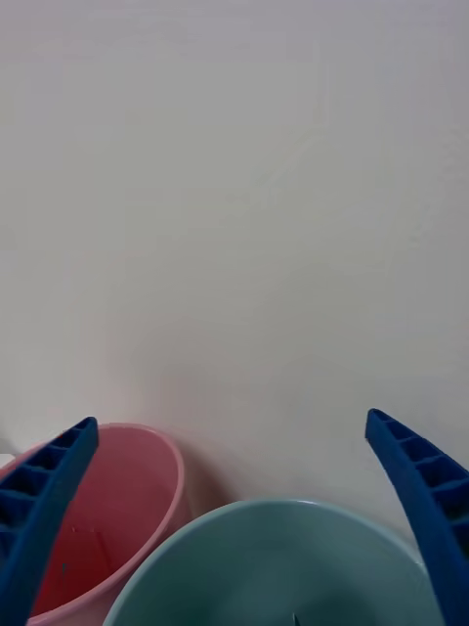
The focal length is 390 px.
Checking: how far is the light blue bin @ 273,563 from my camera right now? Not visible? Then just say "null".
24.5 cm

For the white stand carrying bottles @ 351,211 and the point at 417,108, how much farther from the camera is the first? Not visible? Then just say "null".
null

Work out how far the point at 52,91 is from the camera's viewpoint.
27.0 cm

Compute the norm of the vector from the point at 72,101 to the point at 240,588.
34.5 cm

